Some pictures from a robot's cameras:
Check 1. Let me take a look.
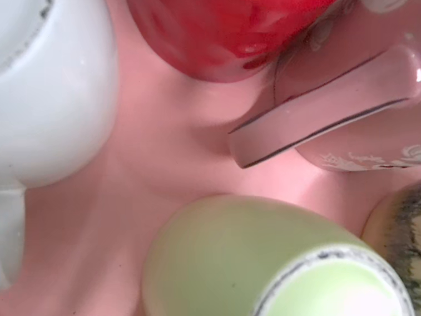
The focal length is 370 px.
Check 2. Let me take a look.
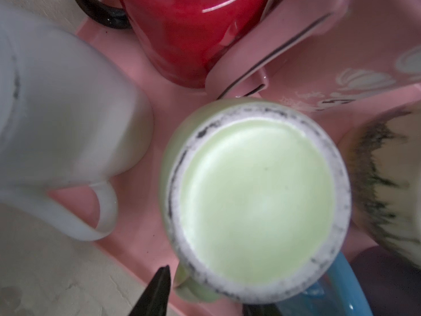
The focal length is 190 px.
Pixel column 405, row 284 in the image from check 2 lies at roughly 14.1 cm from the camera.
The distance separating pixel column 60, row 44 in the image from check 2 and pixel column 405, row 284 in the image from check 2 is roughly 23.8 cm.
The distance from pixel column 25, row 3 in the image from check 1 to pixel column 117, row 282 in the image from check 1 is 12.9 cm.
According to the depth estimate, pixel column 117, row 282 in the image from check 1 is 18.1 cm from the camera.
